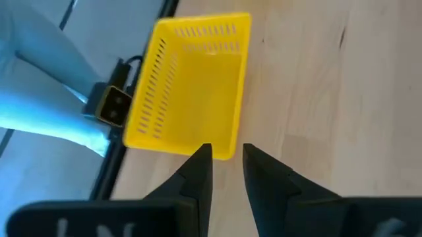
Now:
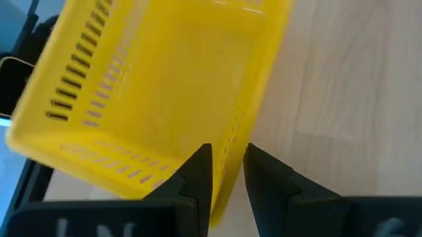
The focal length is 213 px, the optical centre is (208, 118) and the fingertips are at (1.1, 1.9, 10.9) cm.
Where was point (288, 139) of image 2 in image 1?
[281, 139]
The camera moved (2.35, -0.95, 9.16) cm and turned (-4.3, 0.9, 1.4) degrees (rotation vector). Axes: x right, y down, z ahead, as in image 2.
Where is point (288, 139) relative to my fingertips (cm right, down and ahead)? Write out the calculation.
Same point in image 1: (281, 139)
Lens distortion: small
Without the rotation = (281, 139) rotated by (4.3, -0.9, -1.4) degrees = (277, 121)
Disparity in y = 121 - 139 = -18 px
Pixels from centre = 121 - 118 = 3 px
Depth = (focal length * move down - pixels from centre * move ahead) / disparity = (213 * (-0.95) - 3 * 9.16) / (-18) = (-202.35 - 27.48) / (-18) = -229.83 / (-18) = 12.8 cm
Right of the camera = (x - centre x) * depth / focal length = (288 - 208) * 12.8 / 213 = 4.8 cm
Down from the camera = (y - centre y) * depth / focal length = (139 - 118) * 12.8 / 213 = 1.3 cm
Offset = (right, down, depth) - fingertips = (4.8, 1.3, 12.8) - (1.1, 1.9, 10.9) = (3.7, -0.6, 1.9) cm
Between the fingers? no
